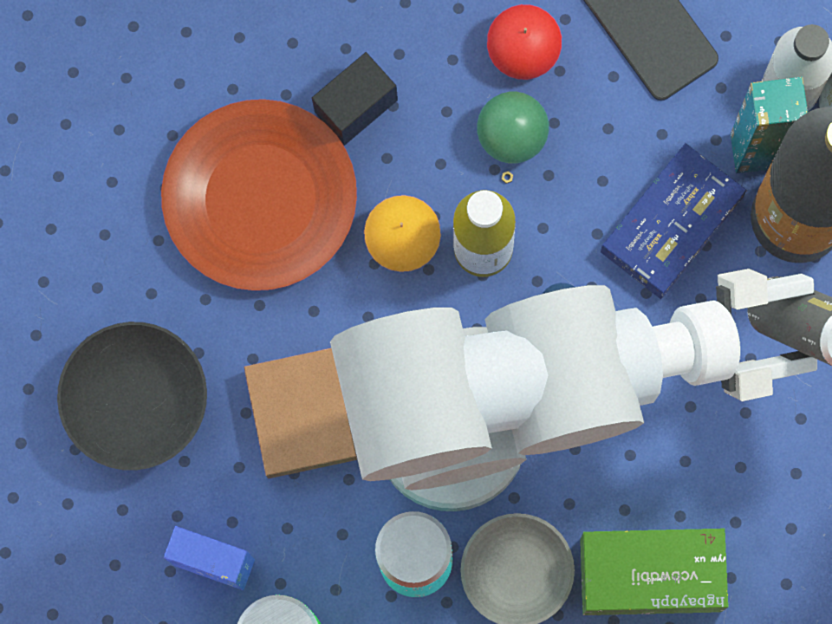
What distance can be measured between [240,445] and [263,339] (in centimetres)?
10.0

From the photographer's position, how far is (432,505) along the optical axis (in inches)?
92.62

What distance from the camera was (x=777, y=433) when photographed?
2.390 metres

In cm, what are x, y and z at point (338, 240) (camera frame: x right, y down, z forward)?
(-7.2, -6.6, 240.9)

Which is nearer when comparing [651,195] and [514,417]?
[514,417]

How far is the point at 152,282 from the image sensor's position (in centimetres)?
242.6

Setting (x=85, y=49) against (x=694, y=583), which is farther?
(x=85, y=49)

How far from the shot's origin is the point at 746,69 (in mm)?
2452

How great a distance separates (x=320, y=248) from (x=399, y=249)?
8.8cm

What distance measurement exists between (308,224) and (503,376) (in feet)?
1.343

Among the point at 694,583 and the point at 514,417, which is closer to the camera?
the point at 514,417

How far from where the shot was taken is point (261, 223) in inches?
95.67

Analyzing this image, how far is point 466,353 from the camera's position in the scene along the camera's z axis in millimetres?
2081

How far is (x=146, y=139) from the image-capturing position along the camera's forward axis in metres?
2.451

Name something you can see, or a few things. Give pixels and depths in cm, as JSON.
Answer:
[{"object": "ball", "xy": [512, 127], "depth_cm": 237.9}, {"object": "box", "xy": [209, 558], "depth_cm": 229.2}]

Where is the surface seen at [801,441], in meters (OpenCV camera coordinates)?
(0.353, 0.119, 2.388)

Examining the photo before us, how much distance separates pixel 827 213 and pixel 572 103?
33.2cm

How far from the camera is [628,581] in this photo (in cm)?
230.2
